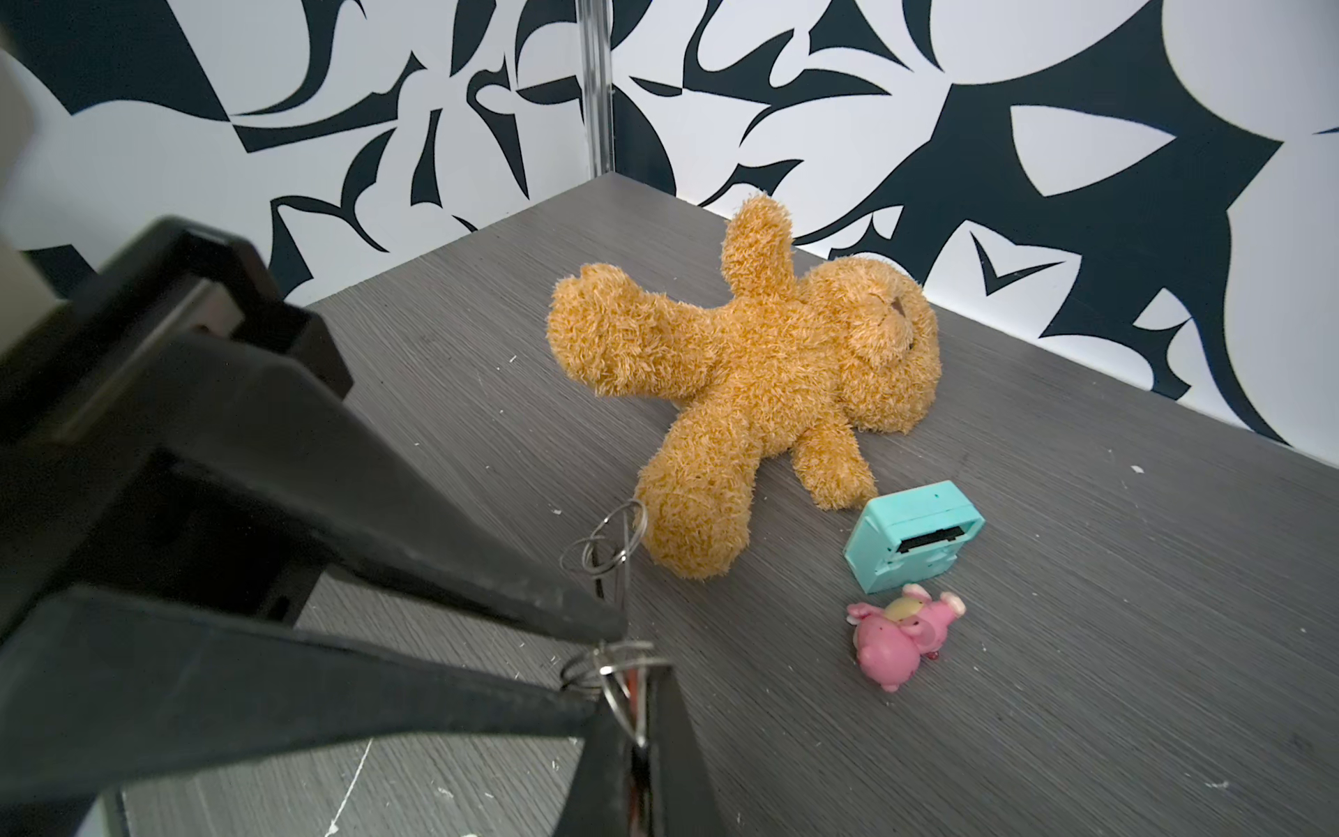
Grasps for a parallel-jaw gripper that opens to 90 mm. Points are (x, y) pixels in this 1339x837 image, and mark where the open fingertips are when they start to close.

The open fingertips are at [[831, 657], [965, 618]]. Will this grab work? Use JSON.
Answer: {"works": true}

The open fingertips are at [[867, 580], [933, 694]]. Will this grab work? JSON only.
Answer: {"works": false, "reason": "blocked"}

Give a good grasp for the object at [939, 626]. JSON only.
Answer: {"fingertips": [[835, 645], [959, 621]]}

